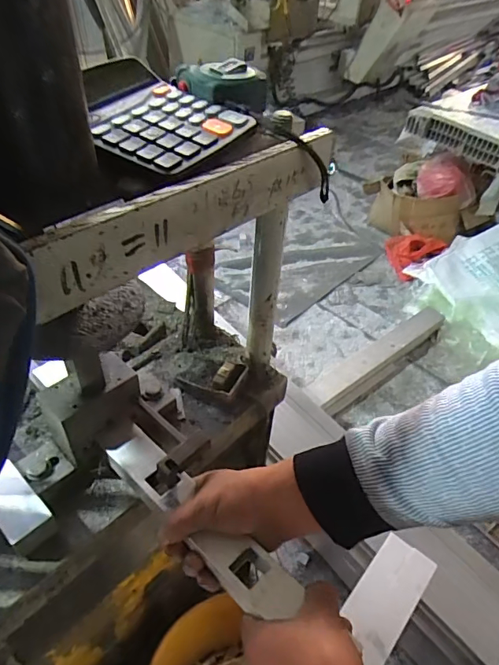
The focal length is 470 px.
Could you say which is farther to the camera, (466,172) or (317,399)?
(466,172)

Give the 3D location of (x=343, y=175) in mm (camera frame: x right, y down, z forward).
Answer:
(517, -862, 2575)

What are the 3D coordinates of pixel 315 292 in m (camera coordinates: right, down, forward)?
(0.260, -0.157, 1.856)

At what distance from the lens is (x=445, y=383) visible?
156.8cm

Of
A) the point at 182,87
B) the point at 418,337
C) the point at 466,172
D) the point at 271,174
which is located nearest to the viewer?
the point at 271,174

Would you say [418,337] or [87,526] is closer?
[87,526]

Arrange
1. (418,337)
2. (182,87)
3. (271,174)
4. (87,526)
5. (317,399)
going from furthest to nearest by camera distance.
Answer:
(418,337), (317,399), (87,526), (182,87), (271,174)

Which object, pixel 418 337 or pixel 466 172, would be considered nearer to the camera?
pixel 418 337

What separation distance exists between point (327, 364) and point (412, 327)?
13.04 inches

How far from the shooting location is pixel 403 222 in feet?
6.579

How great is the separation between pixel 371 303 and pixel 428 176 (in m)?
0.608

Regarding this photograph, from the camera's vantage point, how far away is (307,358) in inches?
63.41

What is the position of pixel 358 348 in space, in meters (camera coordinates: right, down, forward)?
(0.388, 0.057, 1.667)

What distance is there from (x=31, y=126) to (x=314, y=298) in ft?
5.283

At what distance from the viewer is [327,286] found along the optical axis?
1886mm

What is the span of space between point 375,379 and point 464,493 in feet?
3.950

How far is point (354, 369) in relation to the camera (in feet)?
4.895

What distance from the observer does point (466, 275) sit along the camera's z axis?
1840 mm

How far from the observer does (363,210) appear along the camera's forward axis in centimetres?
232.5

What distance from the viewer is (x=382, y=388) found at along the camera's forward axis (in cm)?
152.7

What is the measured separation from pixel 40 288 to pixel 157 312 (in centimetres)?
45.3

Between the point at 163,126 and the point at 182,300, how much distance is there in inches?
15.89

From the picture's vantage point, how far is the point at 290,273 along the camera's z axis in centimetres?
192.4
